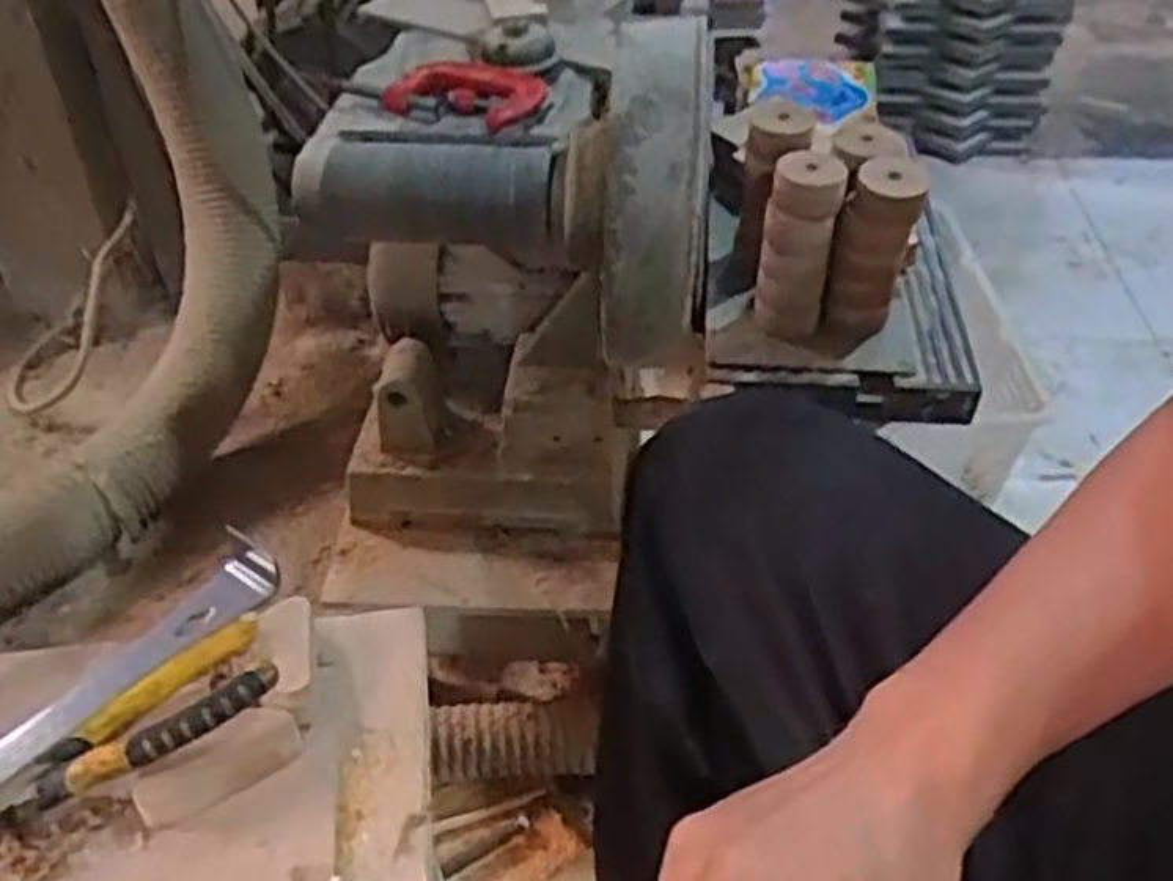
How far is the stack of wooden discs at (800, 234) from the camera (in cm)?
60.7
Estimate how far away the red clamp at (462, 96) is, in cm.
80.4
